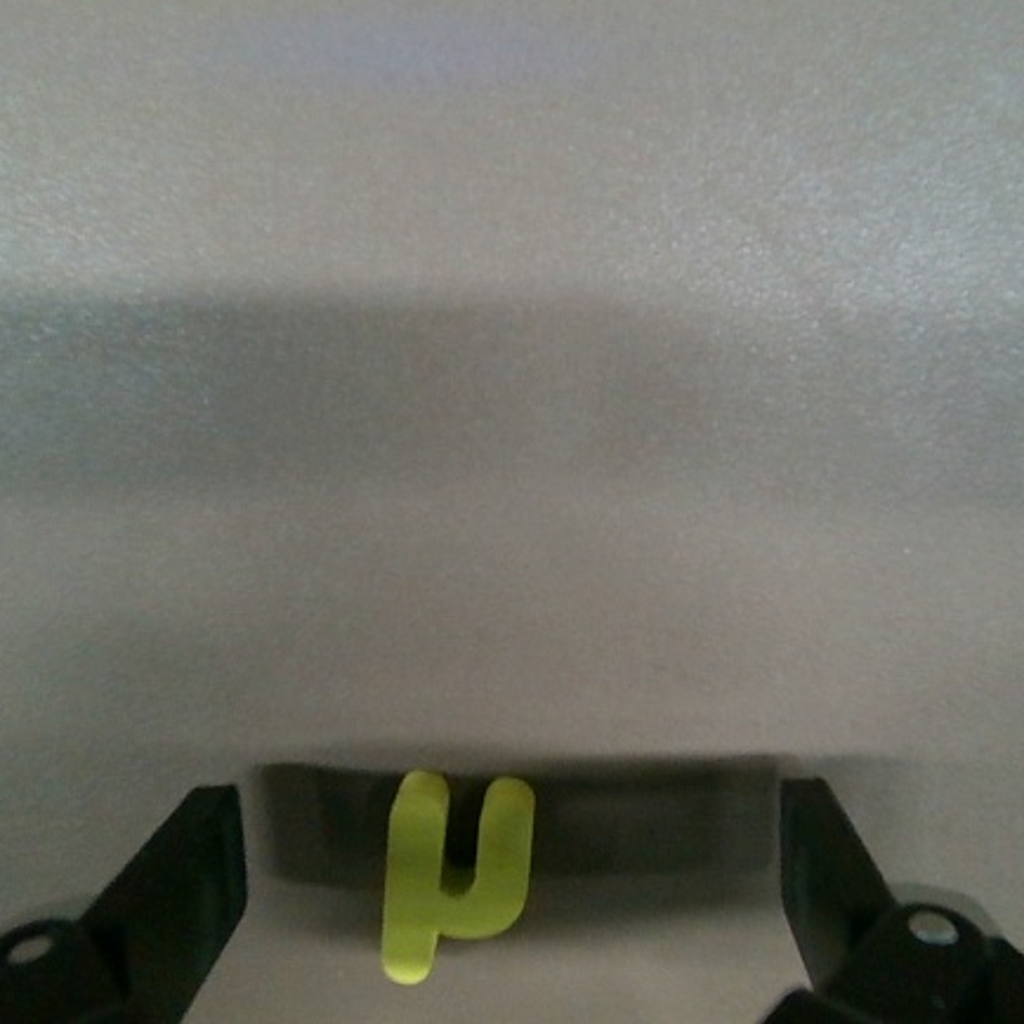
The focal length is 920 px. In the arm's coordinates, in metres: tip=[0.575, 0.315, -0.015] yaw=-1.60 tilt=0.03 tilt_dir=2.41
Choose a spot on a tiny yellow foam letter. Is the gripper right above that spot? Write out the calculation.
Tiny yellow foam letter: pixel (435, 900)
Where the gripper would land: (513, 793)
Error right in the image ≈ -0.011 m
Error up in the image ≈ -0.006 m
Image right, in the arm's axes = (cos(yaw), sin(yaw)) = (cos(-1.60), sin(-1.60)) = (-0.029, -1.000)
Image up, in the arm's axes = (-sin(yaw), cos(yaw)) = (1.000, -0.029)
Move = error right × image right + error up × image up = -0.011 × (-0.029, -1.000) + (-0.006) × (1.000, -0.029) = (-0.006, 0.011) m
Target = tip + move = (0.575, 0.315) + (-0.006, 0.011) = (0.569, 0.326) m
Length of the move = √((-0.006)² + 0.011²) = 0.013 m
Lined up (within 0.02 m)? 0.013 < 0.02, so yes
